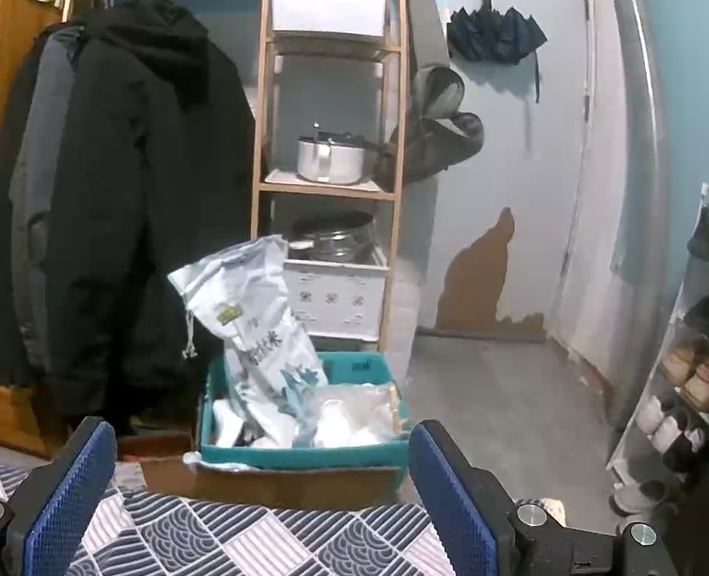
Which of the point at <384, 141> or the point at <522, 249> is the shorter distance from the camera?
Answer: Going with the point at <384, 141>.
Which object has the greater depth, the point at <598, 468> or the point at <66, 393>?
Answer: It would be the point at <598, 468>.
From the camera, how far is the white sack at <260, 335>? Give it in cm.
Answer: 73.1 centimetres from the camera.
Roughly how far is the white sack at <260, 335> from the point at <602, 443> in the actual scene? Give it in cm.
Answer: Approximately 124.7 centimetres.
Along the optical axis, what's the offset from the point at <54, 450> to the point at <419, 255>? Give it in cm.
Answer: It's 40.2 centimetres farther away.
